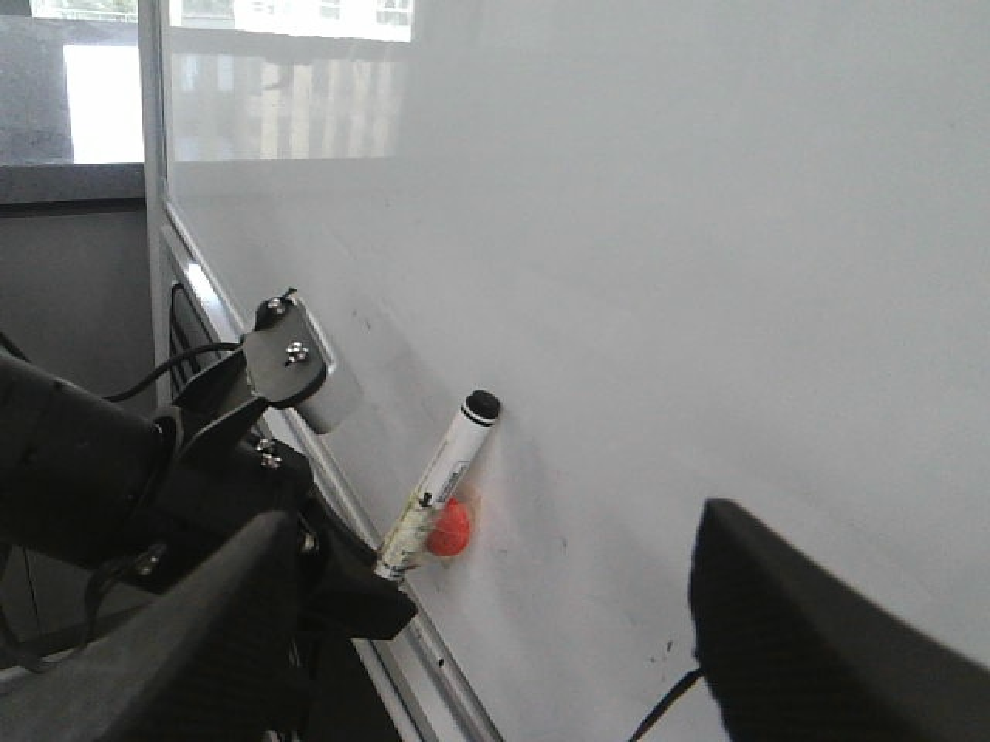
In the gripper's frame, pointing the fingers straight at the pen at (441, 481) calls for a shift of 0.024 m to the left and 0.095 m down.
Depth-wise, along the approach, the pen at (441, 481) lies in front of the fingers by 0.189 m.
